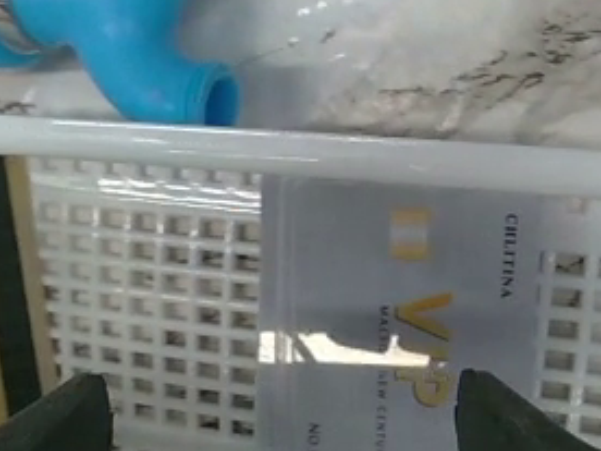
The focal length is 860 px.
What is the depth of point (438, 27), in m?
0.194
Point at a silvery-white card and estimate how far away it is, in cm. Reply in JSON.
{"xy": [399, 288], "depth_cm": 20.8}
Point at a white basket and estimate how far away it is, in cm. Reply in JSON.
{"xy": [146, 210], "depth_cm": 22.4}
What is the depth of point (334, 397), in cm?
21.8
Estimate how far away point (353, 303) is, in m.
0.212
